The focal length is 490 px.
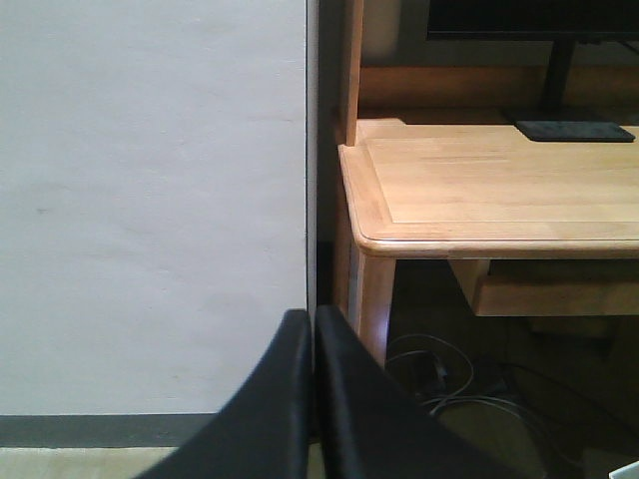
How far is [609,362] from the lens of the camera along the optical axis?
4.577ft

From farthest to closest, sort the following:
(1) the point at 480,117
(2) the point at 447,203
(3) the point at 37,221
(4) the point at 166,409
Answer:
(4) the point at 166,409 → (1) the point at 480,117 → (3) the point at 37,221 → (2) the point at 447,203

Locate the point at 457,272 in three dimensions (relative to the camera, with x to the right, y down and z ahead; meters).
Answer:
(0.186, 0.068, 0.626)

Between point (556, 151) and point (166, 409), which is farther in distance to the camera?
point (166, 409)

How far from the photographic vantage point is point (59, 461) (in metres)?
1.081

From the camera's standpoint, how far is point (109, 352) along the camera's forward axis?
0.990 m

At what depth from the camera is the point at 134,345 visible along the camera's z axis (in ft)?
3.224

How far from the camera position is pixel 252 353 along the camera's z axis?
39.49 inches

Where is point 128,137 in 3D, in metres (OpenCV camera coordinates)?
(-0.285, -0.128, 0.779)

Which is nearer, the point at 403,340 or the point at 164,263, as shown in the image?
the point at 164,263

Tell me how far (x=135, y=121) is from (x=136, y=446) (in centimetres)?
75.4

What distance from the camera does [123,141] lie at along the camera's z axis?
2.568ft

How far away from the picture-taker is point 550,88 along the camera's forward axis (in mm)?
919

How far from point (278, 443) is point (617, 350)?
1.581 meters

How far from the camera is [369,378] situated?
0.085m

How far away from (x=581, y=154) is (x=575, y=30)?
219 millimetres

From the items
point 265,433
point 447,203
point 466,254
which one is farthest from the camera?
point 447,203

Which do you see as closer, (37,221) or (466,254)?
(466,254)

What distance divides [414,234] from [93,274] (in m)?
0.623

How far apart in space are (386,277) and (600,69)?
709 millimetres

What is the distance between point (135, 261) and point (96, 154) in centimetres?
20.8

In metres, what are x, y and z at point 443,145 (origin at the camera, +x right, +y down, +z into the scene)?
(0.216, -0.119, 0.803)

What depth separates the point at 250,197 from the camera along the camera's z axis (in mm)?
835
